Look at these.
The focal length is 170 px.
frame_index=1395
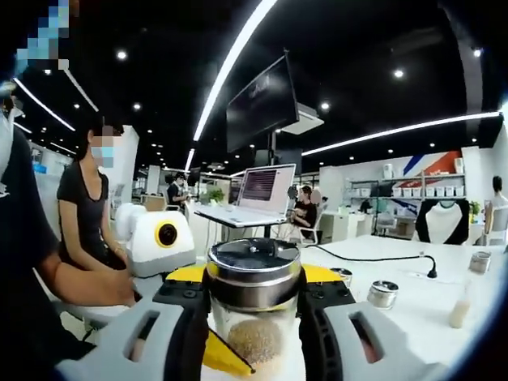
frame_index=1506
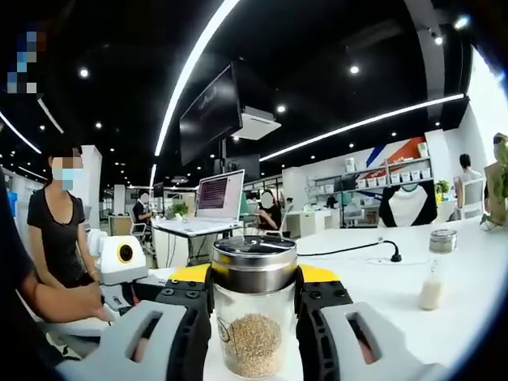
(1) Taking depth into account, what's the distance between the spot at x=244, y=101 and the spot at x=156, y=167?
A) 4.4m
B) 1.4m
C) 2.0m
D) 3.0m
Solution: A
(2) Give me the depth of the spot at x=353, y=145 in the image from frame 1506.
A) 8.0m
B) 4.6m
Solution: B
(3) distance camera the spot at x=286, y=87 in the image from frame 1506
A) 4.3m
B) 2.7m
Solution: B
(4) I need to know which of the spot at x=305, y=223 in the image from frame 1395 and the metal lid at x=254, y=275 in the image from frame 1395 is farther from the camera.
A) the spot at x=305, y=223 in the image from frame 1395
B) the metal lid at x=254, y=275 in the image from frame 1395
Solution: A
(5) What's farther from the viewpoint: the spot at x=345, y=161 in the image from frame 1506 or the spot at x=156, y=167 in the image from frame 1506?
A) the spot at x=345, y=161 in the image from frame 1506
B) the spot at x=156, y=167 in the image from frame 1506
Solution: B
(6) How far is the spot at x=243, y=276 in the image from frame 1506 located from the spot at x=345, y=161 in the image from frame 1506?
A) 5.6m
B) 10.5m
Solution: A
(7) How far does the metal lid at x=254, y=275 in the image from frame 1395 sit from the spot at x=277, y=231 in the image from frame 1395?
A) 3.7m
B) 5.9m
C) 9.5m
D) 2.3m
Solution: D
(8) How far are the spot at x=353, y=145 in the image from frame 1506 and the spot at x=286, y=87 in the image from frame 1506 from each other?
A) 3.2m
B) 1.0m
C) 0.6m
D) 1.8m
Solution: A
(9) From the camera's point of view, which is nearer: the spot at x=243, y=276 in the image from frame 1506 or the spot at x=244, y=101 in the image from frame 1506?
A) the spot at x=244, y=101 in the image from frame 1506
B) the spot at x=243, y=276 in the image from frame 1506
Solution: B
